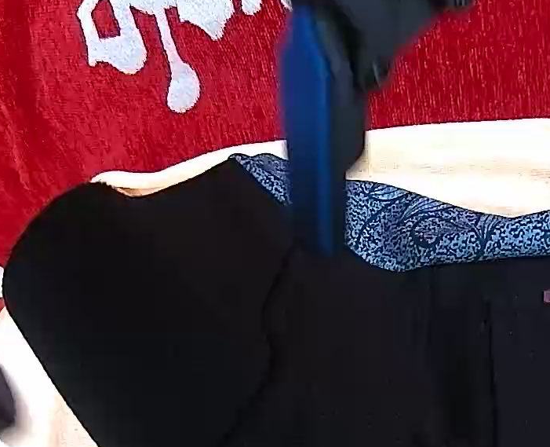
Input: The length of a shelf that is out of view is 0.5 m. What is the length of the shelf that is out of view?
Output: 0.5 m
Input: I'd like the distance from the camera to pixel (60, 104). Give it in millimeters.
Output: 361 millimetres
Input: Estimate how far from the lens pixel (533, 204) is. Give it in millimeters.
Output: 218 millimetres
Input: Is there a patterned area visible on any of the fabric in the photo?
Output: Yes, a patterned area is visible on some of the fabric.
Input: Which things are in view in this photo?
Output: Gripper, black garment with patterned lining, red and white fabric
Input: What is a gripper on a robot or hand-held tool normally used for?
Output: It is normally used for grasping and holding objects.
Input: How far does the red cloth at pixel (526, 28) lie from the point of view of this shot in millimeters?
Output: 220 millimetres
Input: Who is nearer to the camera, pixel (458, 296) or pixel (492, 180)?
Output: Pixel (458, 296)
